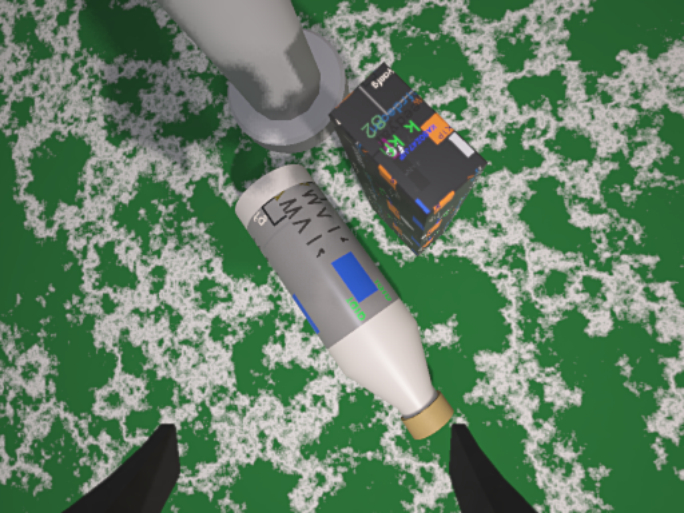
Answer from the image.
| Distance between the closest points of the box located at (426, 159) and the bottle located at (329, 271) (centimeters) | 2 cm |
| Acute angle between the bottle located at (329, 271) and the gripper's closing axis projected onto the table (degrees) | 55° |
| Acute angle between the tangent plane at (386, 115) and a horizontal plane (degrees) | 0° |
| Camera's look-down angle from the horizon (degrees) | 79° |
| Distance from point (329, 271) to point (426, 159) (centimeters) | 12 cm |
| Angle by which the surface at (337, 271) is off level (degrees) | 18° |
